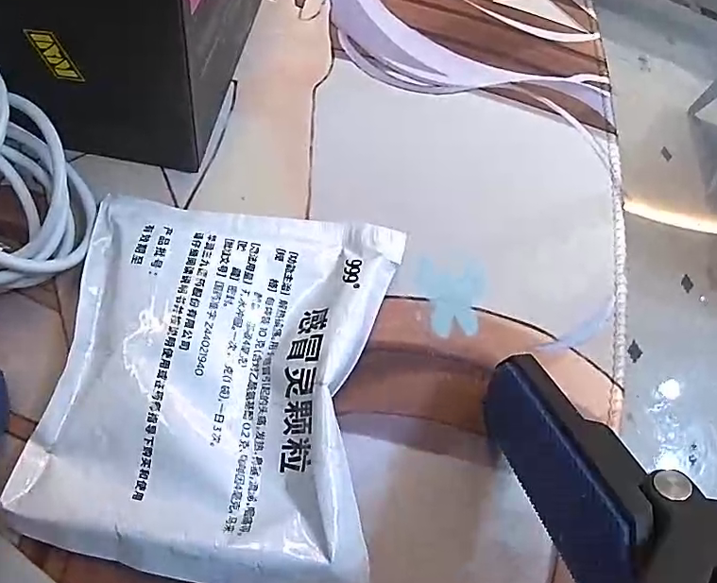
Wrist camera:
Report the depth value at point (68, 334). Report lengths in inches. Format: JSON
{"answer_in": 4.5}
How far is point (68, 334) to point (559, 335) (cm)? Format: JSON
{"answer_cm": 11.3}
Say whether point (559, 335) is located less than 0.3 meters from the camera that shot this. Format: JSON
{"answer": true}
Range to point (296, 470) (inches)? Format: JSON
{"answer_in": 4.3}
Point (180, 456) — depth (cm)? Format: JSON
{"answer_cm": 10.6}
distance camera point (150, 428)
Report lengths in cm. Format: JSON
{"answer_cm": 10.7}
